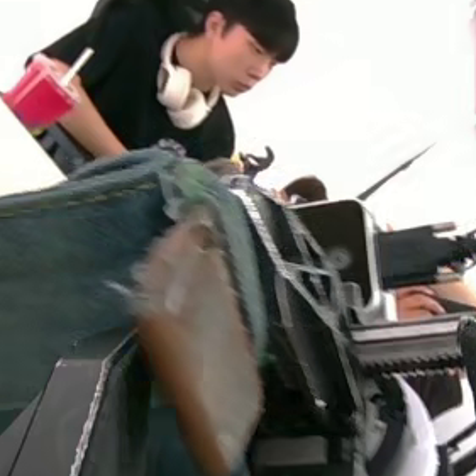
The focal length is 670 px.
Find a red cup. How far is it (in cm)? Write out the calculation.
Pixel: (41, 100)
Edges: (22, 77), (58, 118)
Span in the image = √((58 − 22)² + (118 − 77)²) = 55 px
Real span ≈ 6.9 cm
Depth = focal length × real span / span in the image = 670 × 6.9 / 55 = 84.1 cm
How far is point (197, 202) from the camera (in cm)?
10.1
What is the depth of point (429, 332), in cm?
18.2
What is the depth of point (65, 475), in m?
0.06
